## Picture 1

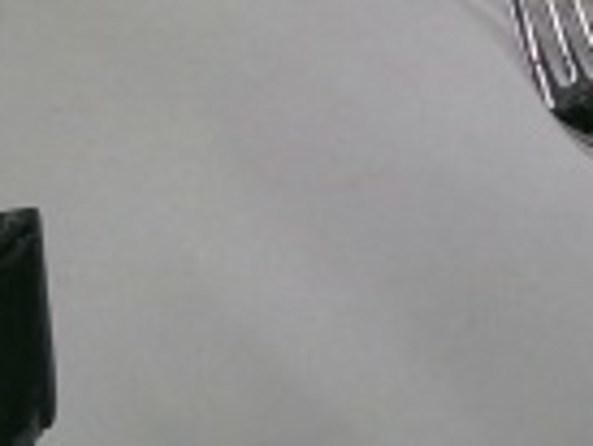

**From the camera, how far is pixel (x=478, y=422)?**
approx. 0.145m

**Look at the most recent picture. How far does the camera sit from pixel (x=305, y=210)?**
approx. 0.178m

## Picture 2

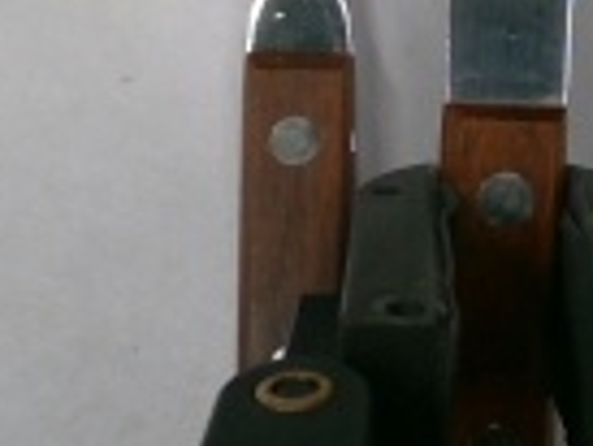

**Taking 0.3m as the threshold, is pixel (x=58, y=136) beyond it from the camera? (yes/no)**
no

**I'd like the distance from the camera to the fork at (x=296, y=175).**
approx. 0.110m

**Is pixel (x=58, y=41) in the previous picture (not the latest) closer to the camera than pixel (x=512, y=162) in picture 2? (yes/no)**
no

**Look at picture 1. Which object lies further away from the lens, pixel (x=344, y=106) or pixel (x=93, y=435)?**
pixel (x=344, y=106)

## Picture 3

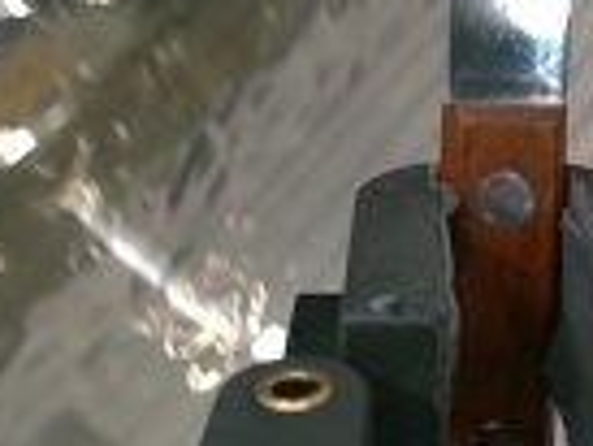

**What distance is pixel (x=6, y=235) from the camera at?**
approx. 0.175m

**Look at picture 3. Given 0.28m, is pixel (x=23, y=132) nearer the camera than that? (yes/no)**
yes

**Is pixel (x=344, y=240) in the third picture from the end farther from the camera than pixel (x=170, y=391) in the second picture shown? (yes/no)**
yes

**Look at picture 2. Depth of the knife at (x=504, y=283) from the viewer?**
approx. 0.087m

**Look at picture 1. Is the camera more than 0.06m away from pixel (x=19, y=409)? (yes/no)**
yes

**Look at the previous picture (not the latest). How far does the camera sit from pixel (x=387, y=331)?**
approx. 0.069m

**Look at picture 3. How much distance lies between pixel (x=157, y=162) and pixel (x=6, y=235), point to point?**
approx. 0.040m

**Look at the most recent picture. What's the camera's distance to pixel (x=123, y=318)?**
approx. 0.225m

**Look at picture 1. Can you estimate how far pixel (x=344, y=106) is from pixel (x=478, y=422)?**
approx. 0.076m

